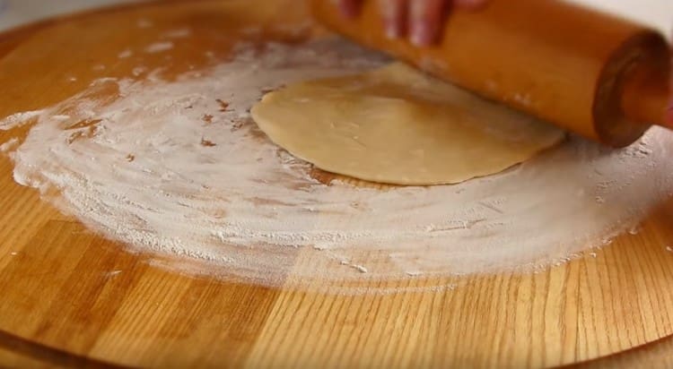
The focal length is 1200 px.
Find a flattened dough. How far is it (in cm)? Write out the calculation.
Location: (400, 127)
Edges: (252, 114), (559, 141)
Apparent size = √((559 − 252)² + (141 − 114)²) = 308 px
True size ≈ 18.0 cm
Distance = focal length × true size ÷ apparent size = 1200 × 18.0 ÷ 308 = 70.1 cm
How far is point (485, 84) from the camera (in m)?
0.711
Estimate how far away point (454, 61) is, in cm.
71.9
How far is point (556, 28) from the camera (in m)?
0.674
